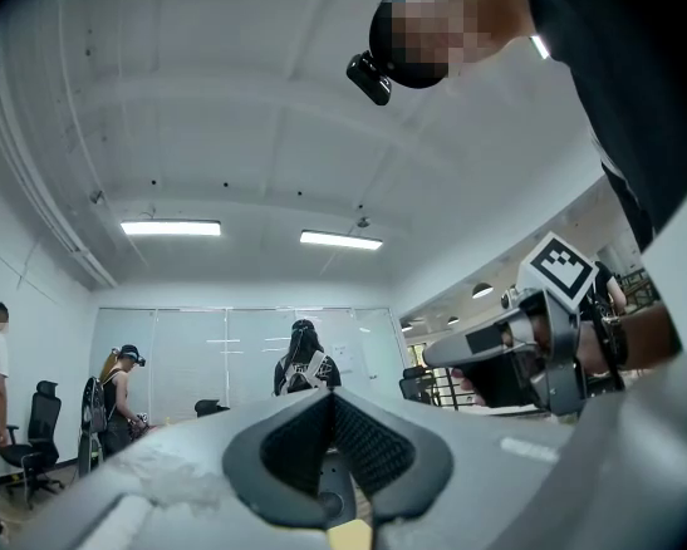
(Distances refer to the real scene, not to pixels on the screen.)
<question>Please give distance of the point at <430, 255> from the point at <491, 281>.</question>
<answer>2.41 m.</answer>
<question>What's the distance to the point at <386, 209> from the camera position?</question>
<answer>3.17 m.</answer>
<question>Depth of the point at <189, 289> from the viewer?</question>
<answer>2.24 m.</answer>
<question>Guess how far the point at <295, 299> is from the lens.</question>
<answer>2.94 m.</answer>
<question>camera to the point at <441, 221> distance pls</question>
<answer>3.17 m.</answer>
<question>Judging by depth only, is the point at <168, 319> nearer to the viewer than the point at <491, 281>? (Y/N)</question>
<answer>Y.</answer>
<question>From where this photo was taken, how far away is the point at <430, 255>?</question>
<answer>3.33 m.</answer>
